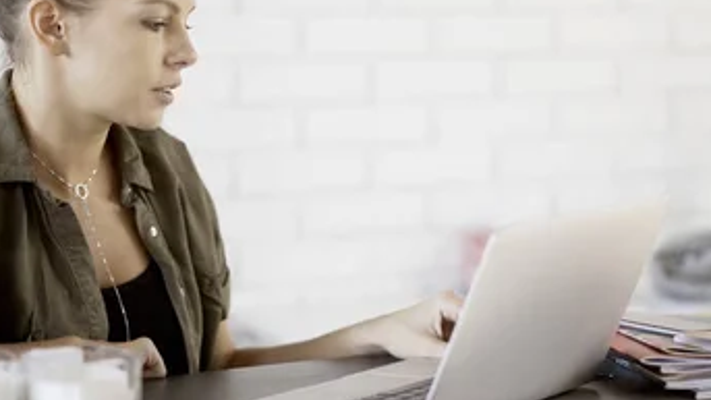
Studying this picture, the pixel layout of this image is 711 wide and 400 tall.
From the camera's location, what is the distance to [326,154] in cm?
346

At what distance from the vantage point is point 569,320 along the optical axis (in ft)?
6.41

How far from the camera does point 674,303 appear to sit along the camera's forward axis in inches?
147

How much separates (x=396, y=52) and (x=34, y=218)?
1288mm

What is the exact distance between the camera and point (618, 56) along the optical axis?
3.77 metres

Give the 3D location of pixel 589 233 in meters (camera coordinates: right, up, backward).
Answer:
(0.25, -0.04, -1.92)

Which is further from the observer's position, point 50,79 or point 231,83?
point 231,83

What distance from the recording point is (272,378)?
2.16 m

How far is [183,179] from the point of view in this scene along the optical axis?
265 cm

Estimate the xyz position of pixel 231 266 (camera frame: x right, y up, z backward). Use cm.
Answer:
(-24, -13, -340)

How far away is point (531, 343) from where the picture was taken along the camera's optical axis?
6.20 ft

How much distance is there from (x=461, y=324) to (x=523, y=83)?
1994 millimetres

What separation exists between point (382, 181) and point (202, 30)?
1.62 ft

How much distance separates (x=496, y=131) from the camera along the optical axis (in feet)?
11.9

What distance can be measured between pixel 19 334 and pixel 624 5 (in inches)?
72.4

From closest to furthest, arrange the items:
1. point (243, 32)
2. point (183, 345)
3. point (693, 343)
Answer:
point (693, 343) → point (183, 345) → point (243, 32)

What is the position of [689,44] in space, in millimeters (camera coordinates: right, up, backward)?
(725, 338, -3850)

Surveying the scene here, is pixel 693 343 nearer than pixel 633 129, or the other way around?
pixel 693 343

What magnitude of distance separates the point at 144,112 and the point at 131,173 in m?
0.18

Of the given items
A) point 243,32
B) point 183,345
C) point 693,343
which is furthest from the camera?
point 243,32

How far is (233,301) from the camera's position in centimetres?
339

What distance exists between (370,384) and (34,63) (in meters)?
0.70
